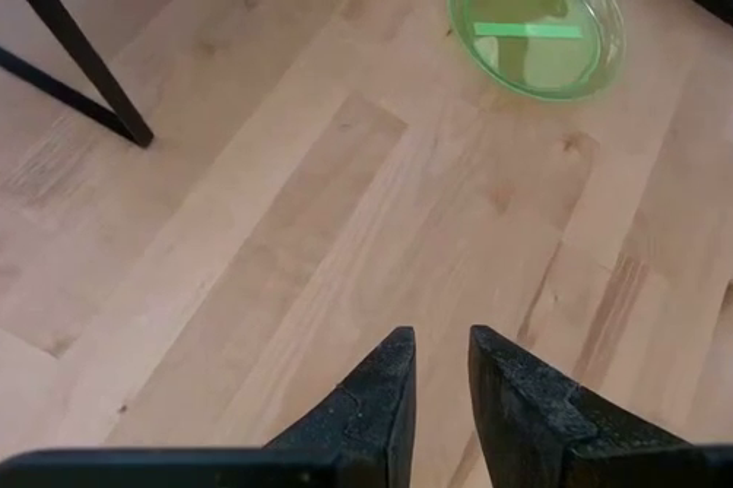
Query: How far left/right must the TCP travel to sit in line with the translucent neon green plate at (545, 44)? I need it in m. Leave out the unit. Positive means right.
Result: +0.106
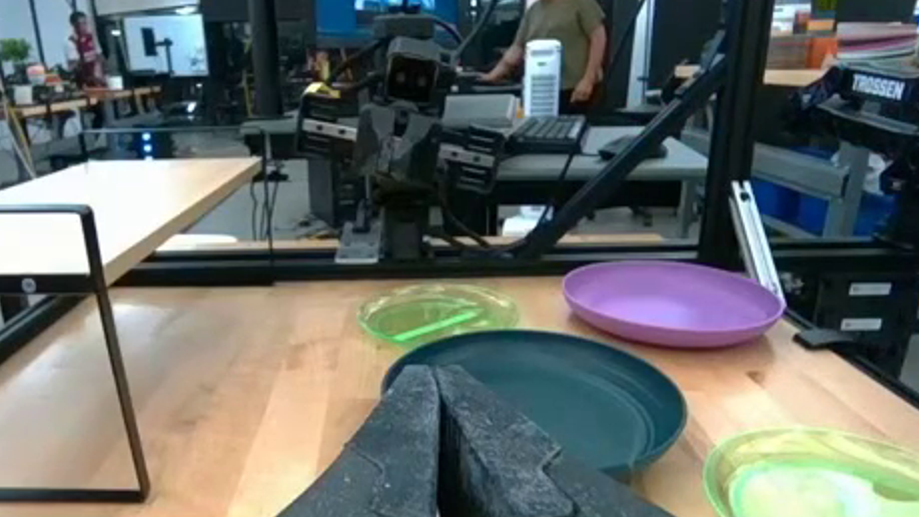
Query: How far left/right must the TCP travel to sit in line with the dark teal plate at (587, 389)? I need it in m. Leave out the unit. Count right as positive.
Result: +0.143
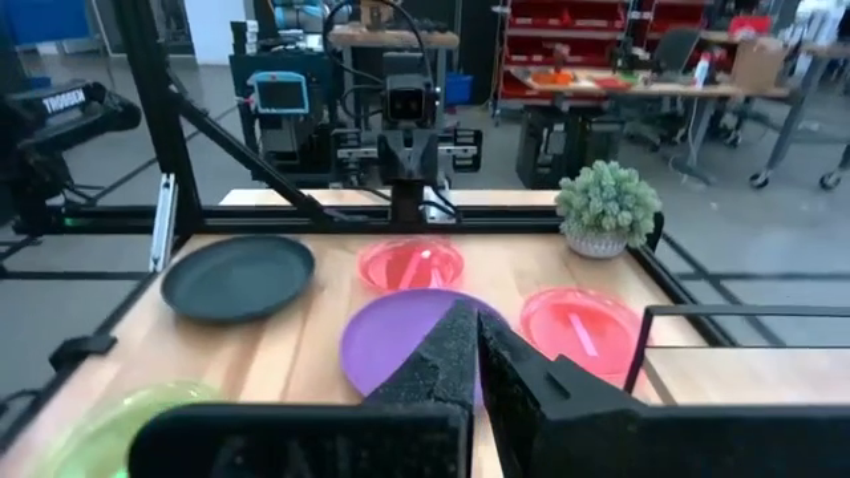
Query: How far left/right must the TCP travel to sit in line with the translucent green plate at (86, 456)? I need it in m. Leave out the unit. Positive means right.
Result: -0.310
